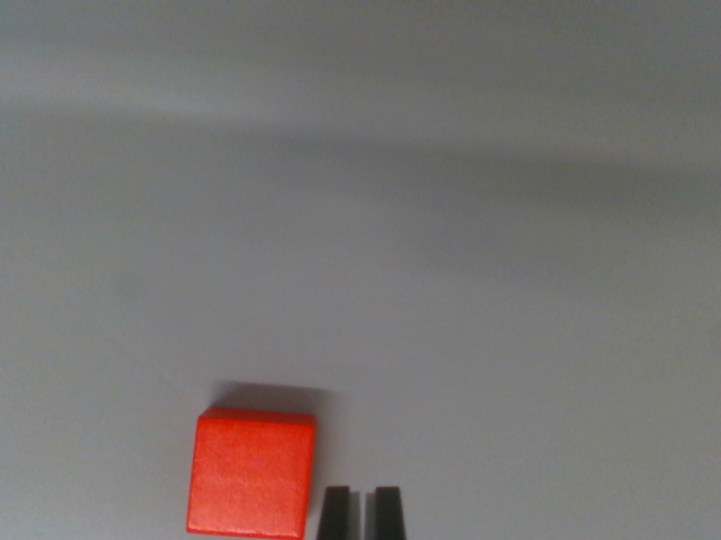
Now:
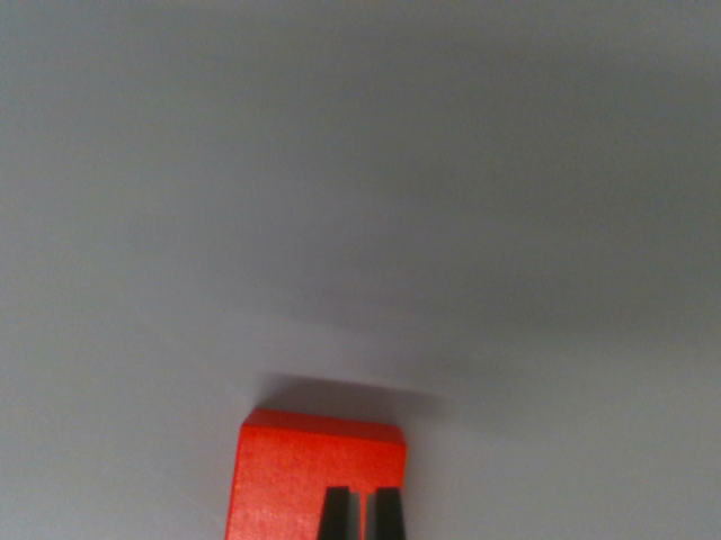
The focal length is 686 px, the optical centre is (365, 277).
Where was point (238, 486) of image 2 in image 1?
[197, 460]
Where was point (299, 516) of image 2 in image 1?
[240, 479]
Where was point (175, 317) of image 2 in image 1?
[149, 344]
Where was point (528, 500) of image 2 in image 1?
[407, 462]
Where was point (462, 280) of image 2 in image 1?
[355, 308]
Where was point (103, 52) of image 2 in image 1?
[91, 157]
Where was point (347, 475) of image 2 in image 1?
[273, 448]
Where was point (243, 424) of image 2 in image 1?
[200, 417]
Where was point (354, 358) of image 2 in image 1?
[279, 367]
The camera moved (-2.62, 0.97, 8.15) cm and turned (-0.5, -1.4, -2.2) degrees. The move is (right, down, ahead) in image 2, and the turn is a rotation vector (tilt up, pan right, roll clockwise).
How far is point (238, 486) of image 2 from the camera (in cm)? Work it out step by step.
In image 1: (197, 460)
Lens distortion: small
Without the rotation = (197, 460) rotated by (0.5, 1.4, 2.2) degrees = (208, 446)
Disparity in y = 446 - 486 = -40 px
Pixels from centre = 446 - 277 = 169 px
Depth = (focal length × move down - pixels from centre × move ahead) / disparity = (686 × 0.97 - 169 × 8.15) / (-40) = (665.42 - 1377.35) / (-40) = -711.93 / (-40) = 17.8 cm
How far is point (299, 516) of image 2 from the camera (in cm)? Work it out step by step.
In image 1: (240, 479)
Lens distortion: small
Without the rotation = (240, 479) rotated by (0.5, 1.4, 2.2) degrees = (250, 467)
Disparity in x = 250 - 299 = -49 px
Pixels from centre = 250 - 365 = -115 px
Depth = (focal length × move right - pixels from centre × move ahead) / disparity = (686 × (-2.62) - (-115) × 8.15) / (-49) = (-1797.32 - (-937.25)) / (-49) = -860.07 / (-49) = 17.6 cm
